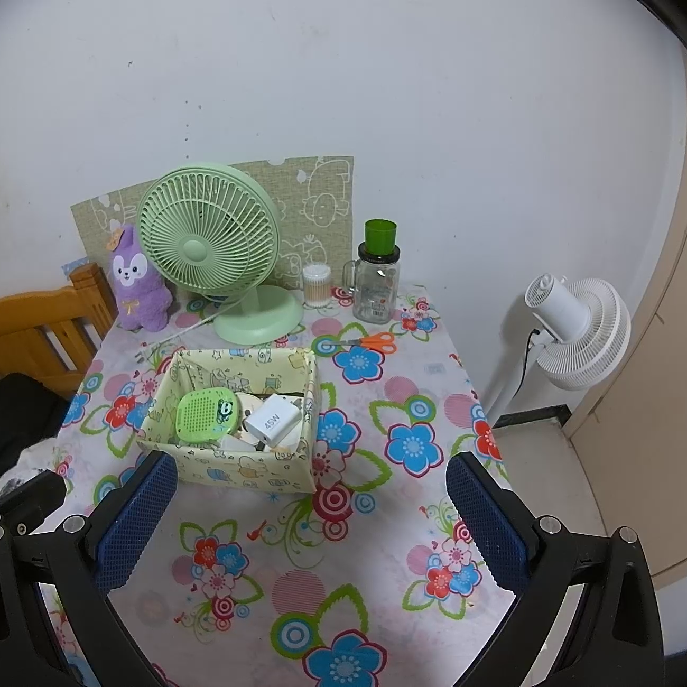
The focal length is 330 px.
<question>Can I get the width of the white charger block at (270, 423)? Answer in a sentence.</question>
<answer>It measures about 61 mm.</answer>
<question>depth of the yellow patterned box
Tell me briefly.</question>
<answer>Looks like 442 mm.</answer>
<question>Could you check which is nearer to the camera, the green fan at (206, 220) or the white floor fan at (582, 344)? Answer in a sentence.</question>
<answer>The green fan is closer to the camera.</answer>
